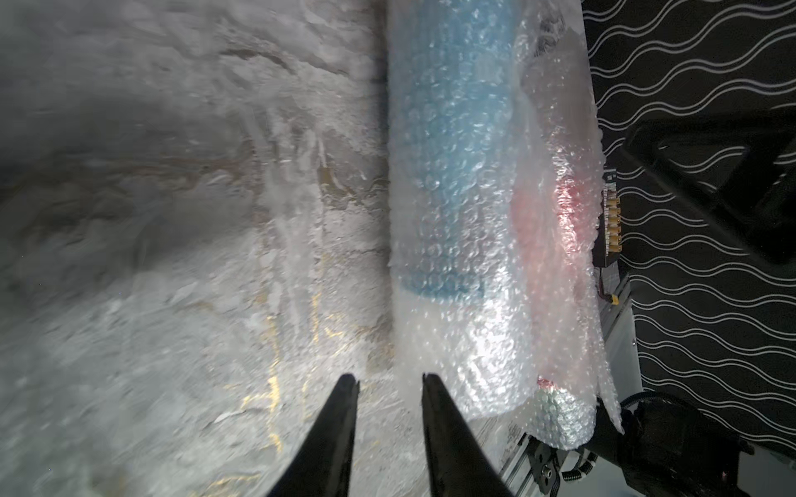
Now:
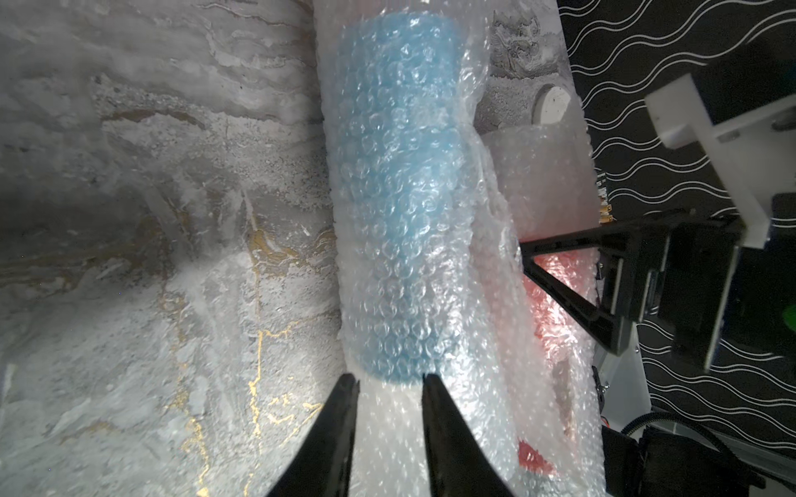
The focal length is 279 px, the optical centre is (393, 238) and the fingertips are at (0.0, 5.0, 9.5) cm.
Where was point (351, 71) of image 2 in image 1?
[425, 30]
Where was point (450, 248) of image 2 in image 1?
[500, 182]
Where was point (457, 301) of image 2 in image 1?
[502, 226]
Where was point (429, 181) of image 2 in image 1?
[487, 124]
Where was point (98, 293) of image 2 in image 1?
[208, 195]
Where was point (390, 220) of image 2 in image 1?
[451, 156]
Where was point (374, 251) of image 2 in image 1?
[434, 182]
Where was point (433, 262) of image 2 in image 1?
[485, 192]
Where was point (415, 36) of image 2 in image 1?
[483, 4]
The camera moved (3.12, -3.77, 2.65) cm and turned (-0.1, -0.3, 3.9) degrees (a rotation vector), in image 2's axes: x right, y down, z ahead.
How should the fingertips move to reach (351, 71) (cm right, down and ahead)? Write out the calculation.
Match in image 1: (425, 30)
Lens distortion: small
Corrected for the turn = (425, 30) rotated by (0.1, 0.3, -3.9) degrees = (412, 27)
Shift in x = 412 - 351 = 61 px
Pixels from centre = 412 - 393 = 19 px
Depth = (focal length * move right - pixels from centre * move ahead) / shift = (279 * 3.12 - 19 * 2.65) / 61 = (870.48 - 50.35) / 61 = 820.13 / 61 = 13.4 cm
Right of the camera: about -2.0 cm
Down from the camera: about -7.5 cm
From the fingertips = (right, down, depth) - fingertips = (-2.0, -7.5, 13.4) - (0.0, 5.0, 9.5) = (-2.0, -12.5, 3.9) cm
Is that point where the fingertips would close? no
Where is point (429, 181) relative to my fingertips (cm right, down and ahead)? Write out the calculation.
Match in image 1: (487, 124)
Lens distortion: small, but non-square pixels can throw off triangulation
Estimated depth: about 13.2 cm
Right of the camera = (x - centre x) * depth / focal length = (429 - 393) * 13.2 / 279 = 1.7 cm
Down from the camera = (y - centre y) * depth / focal length = (181 - 238) * 13.2 / 279 = -2.7 cm
From the fingertips = (right, down, depth) - fingertips = (1.7, -2.7, 13.2) - (0.0, 5.0, 9.5) = (1.7, -7.7, 3.7) cm
Is that point where the fingertips would close? no
